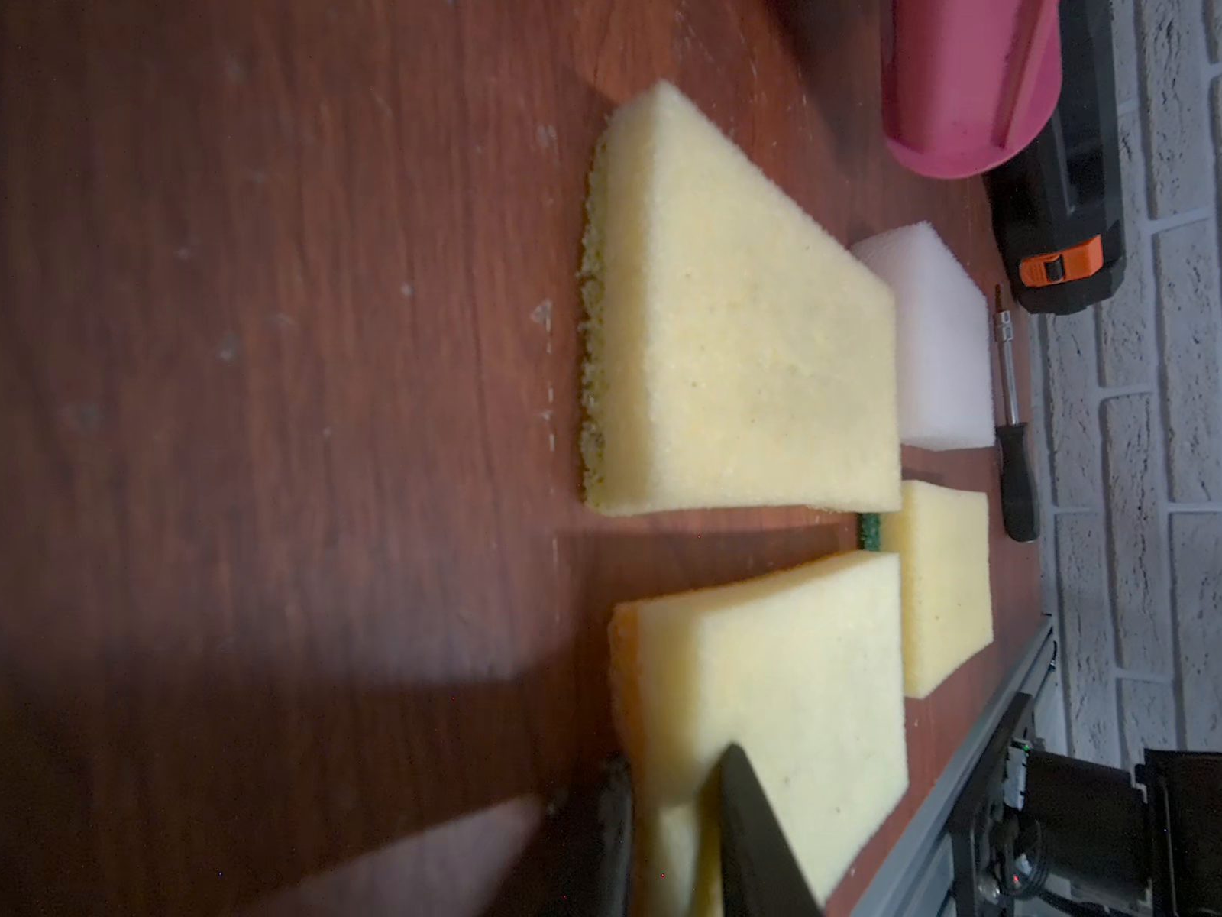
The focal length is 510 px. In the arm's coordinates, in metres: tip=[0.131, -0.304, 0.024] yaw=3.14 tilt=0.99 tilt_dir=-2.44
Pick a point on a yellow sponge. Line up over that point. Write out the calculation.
Yellow sponge: at (793, 674)
Spot straight below the gripper: (652, 753)
Gap right in the image ≈ 0.021 m
Gap up in the image ≈ 0.013 m
Image right, in the arm's axes = (cos(yaw), sin(yaw)) = (cos(3.14), sin(3.14)) = (-1.000, 0.002)
Image up, in the arm's axes = (-sin(yaw), cos(yaw)) = (-0.002, -1.000)
Move = gap right × image right + gap up × image up = 0.021 × (-1.000, 0.002) + 0.013 × (-0.002, -1.000) = (-0.021, -0.013) m
New position = tip + move = (0.131, -0.304) + (-0.021, -0.013) = (0.110, -0.317) m
Distance to move = √((-0.021)² + (-0.013)²) = 0.025 m
Lined up already (within 0.02 m)? 0.025 ≥ 0.02, so no
